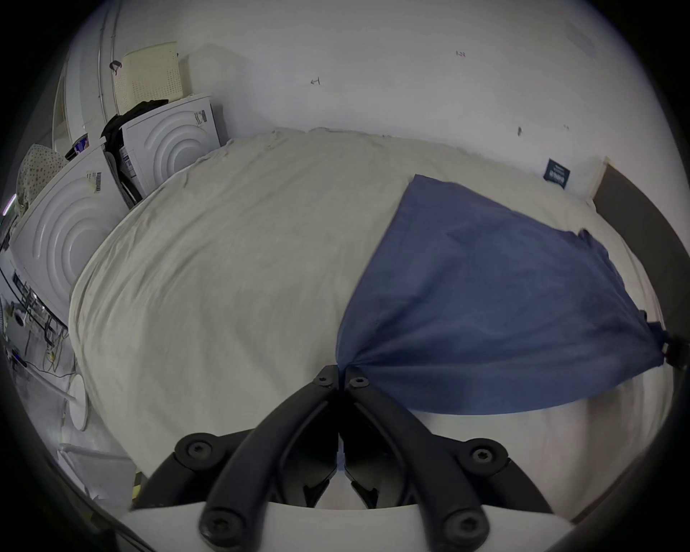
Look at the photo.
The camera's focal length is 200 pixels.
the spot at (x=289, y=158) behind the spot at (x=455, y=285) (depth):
270 millimetres.
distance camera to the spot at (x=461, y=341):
167 millimetres.
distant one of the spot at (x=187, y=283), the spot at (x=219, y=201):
The spot at (x=219, y=201).
